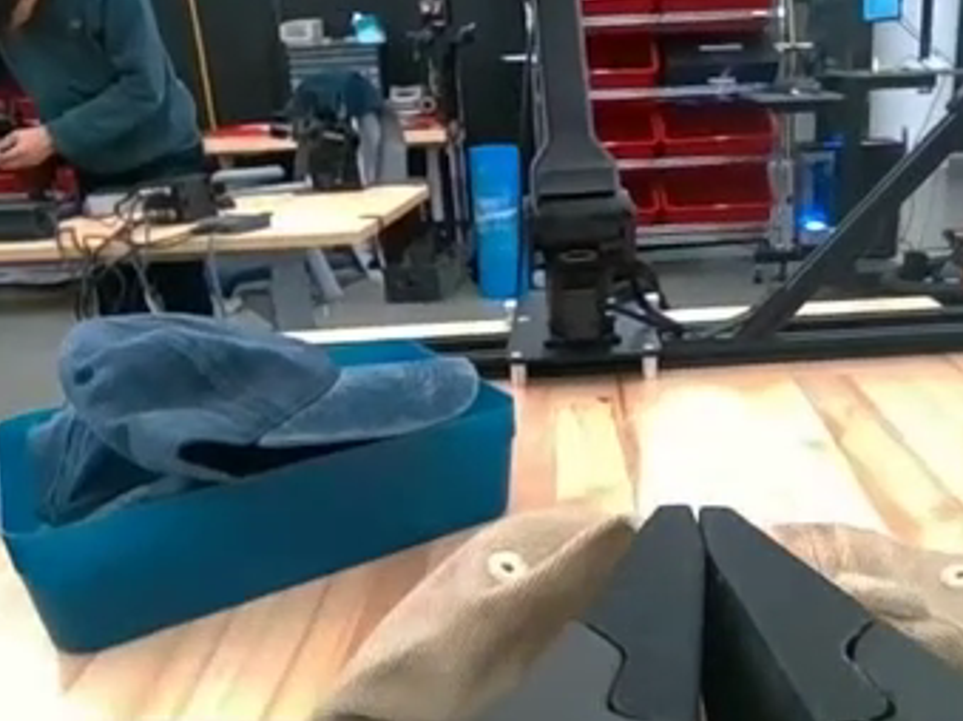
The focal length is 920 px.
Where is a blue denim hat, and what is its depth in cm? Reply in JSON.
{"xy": [200, 395], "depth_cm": 44.1}
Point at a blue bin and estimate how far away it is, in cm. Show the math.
Location: (126, 571)
Endpoints: (5, 535), (504, 504)
Span in pixels = sqrt((504 - 5)^2 + (535 - 504)^2) = 500 px
Physical span ≈ 24.4 cm
Distance = focal length * physical span / span in pixels = 920 * 24.4 / 500 = 44.9 cm
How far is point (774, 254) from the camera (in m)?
4.554
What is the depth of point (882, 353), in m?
0.788
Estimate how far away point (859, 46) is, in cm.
458.4
